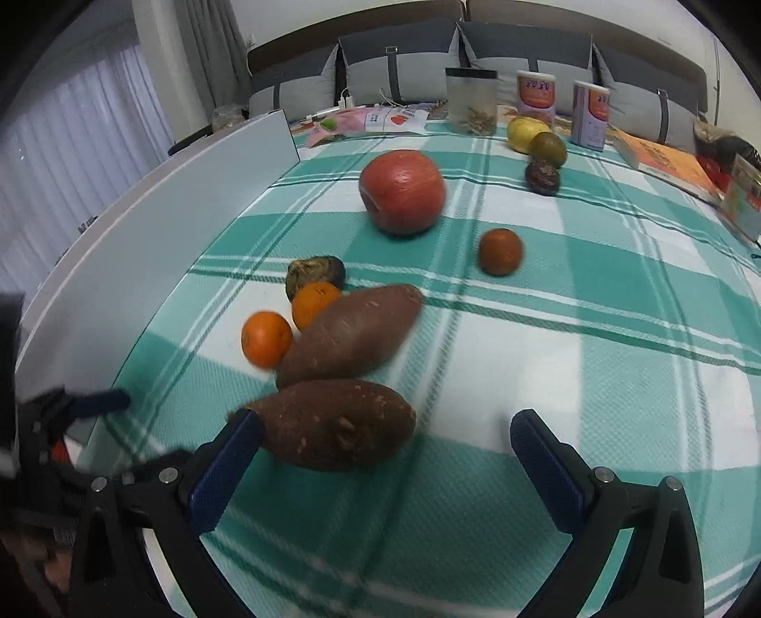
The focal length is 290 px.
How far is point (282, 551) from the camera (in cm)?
9.7
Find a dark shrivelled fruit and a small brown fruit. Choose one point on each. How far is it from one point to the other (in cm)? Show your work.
Dark shrivelled fruit: at (315, 275), depth ≈ 17.4 cm
Small brown fruit: at (500, 251), depth ≈ 16.5 cm
Difference in the image plane ≈ 11.4 cm
Depth difference = 17.4 − 16.5 = 0.9 cm
Straight-line distance = √(difference in the image plane² + depth difference²) = √(11.4² + 0.9²) = 11.4 cm
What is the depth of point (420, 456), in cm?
11.9
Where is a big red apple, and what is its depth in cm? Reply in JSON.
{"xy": [402, 190], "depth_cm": 18.1}
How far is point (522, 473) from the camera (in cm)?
10.5
